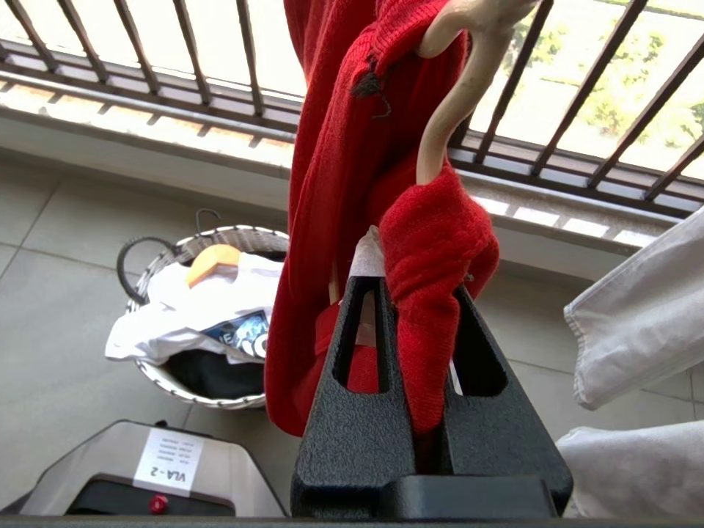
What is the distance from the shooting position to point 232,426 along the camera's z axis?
1.049 m

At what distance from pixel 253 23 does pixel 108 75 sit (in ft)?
1.370

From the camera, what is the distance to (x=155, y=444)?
0.824 m

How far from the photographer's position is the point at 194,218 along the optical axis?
4.149 feet

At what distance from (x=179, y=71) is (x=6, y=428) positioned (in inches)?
34.46

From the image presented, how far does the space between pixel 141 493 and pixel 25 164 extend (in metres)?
1.024

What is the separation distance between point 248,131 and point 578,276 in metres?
0.840

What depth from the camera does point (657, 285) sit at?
58.7 cm

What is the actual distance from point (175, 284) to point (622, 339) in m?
0.737

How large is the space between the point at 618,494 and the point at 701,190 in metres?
0.750

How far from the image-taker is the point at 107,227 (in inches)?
49.56

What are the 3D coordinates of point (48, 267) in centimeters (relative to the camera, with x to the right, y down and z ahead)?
(-77.6, 0.8, 121.0)

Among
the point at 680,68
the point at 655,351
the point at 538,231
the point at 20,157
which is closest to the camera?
the point at 655,351

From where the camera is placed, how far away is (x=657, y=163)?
36.96 inches

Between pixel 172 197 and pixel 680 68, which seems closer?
pixel 680 68

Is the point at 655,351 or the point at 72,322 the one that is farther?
the point at 72,322

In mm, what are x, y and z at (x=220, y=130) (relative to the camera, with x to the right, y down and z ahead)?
(-299, -302, 1077)

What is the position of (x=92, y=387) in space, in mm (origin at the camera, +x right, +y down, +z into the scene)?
(-595, 283, 1082)

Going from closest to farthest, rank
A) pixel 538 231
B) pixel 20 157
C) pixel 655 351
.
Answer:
pixel 655 351 → pixel 538 231 → pixel 20 157

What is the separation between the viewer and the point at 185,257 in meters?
0.919

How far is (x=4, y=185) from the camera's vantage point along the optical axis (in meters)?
1.317

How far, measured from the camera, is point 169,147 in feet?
3.513
